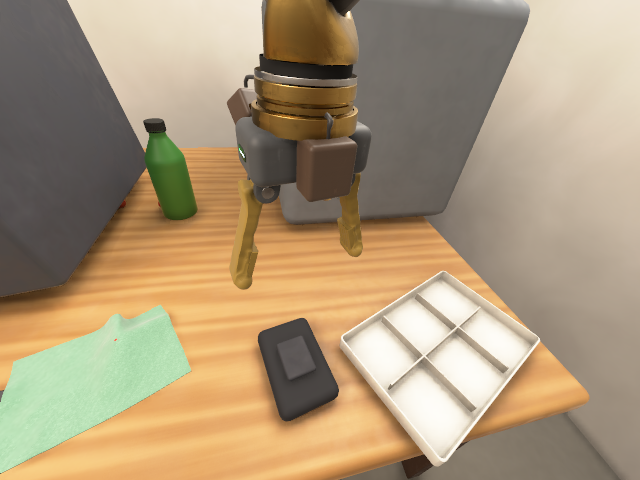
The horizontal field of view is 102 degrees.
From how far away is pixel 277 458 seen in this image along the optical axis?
327 millimetres

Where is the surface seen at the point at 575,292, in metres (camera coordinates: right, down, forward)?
(0.976, 0.201, 0.997)

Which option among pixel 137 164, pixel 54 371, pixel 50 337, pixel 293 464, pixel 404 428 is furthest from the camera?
pixel 137 164

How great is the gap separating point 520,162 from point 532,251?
1.305 feet

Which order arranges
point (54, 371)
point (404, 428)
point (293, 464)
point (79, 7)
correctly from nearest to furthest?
point (293, 464) < point (404, 428) < point (54, 371) < point (79, 7)

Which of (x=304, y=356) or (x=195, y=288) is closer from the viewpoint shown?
(x=304, y=356)

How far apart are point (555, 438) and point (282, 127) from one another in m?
1.49

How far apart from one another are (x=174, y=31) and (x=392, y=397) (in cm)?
157.0

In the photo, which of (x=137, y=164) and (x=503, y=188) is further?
(x=503, y=188)

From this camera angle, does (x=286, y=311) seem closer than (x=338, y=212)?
Yes

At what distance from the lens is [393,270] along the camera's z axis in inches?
23.89

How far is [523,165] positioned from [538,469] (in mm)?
1165

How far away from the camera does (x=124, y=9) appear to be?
107.4cm

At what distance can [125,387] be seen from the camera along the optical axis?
0.37 m

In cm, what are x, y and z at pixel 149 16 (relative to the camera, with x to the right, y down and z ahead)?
(-72.0, -94.4, 110.3)

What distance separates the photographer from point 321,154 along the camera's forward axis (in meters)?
0.15

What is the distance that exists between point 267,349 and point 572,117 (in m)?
1.31

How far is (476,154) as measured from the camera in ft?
4.55

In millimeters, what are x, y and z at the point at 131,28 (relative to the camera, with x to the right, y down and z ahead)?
(-804, -902, 1113)

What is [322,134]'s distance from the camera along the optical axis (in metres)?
0.15

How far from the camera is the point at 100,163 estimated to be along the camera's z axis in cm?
58.3

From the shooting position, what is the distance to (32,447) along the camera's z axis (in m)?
0.32

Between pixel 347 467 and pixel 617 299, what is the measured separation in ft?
3.67
